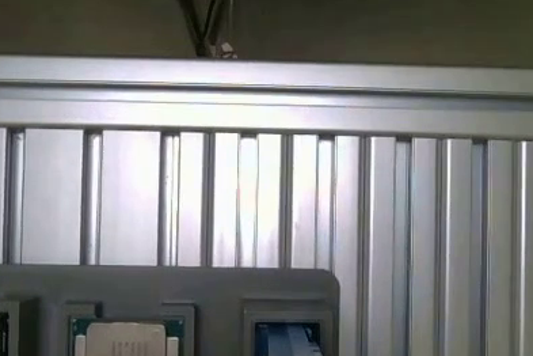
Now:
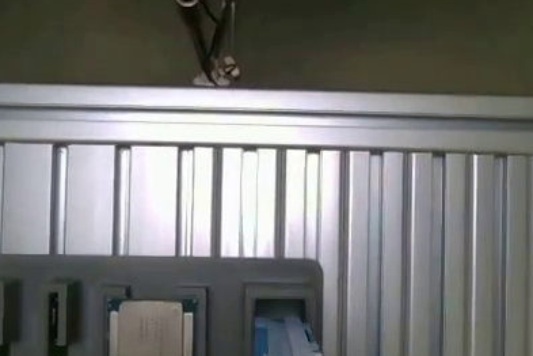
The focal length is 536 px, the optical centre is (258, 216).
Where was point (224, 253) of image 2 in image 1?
[217, 262]
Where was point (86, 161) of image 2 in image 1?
[48, 149]
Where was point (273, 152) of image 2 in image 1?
[277, 138]
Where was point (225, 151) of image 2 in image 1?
[219, 137]
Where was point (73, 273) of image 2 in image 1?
[32, 288]
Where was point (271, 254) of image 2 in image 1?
[275, 264]
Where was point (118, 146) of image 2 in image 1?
[87, 130]
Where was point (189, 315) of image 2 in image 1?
[173, 341]
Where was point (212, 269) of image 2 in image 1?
[202, 282]
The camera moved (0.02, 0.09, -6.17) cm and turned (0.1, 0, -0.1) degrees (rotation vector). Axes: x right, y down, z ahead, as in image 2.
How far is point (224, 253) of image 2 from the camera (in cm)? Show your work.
In image 1: (217, 262)
Lens distortion: small
Without the rotation = (217, 262) rotated by (-0.1, 0, 0.1) degrees = (217, 263)
Parallax in y = 263 - 253 = 10 px
Pixels from centre = 263 - 216 = 47 px
Depth = (focal length * move down - pixels from centre * move ahead) / parallax = (536 * 0.09 - 47 * (-6.17)) / 10 = (48.24 - (-289.99)) / 10 = 338.23 / 10 = 33.8 cm
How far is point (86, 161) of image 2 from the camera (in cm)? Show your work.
In image 1: (48, 149)
Lens distortion: small
Without the rotation = (48, 149) rotated by (-0.1, 0, 0.1) degrees = (48, 150)
Parallax in x = 48 - 86 = -38 px
Pixels from centre = 48 - 258 = -210 px
Depth = (focal length * move right - pixels from centre * move ahead) / parallax = (536 * 0.02 - (-210) * (-6.17)) / (-38) = (10.72 - 1295.7) / (-38) = -1284.98 / (-38) = 33.8 cm
